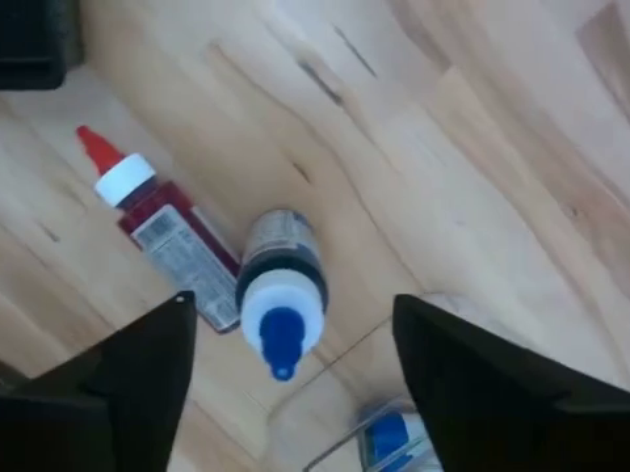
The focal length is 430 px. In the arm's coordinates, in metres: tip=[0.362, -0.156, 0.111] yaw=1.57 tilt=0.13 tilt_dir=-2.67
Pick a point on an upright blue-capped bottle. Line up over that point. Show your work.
Upright blue-capped bottle: at (281, 295)
Spot straight below the gripper: (292, 263)
Gap right in the image: about -0.003 m
Gap up in the image: about -0.007 m
Image right, in the arm's axes = (cos(yaw), sin(yaw)) = (cos(1.57), sin(1.57)) = (0.001, 1.000)
Image up, in the arm's axes = (-sin(yaw), cos(yaw)) = (-1.000, 0.001)
Move = gap right * image right + gap up * image up = -0.003 * (0.001, 1.000) + (-0.007) * (-1.000, 0.001) = (0.007, -0.003) m
New position = tip + move = (0.362, -0.156) + (0.007, -0.003) = (0.369, -0.159) m
Length of the move = sqrt(0.007^2 + (-0.003)^2) = 0.008 m
Lined up to begin with (within 0.02 m)? 0.008 < 0.02, so yes
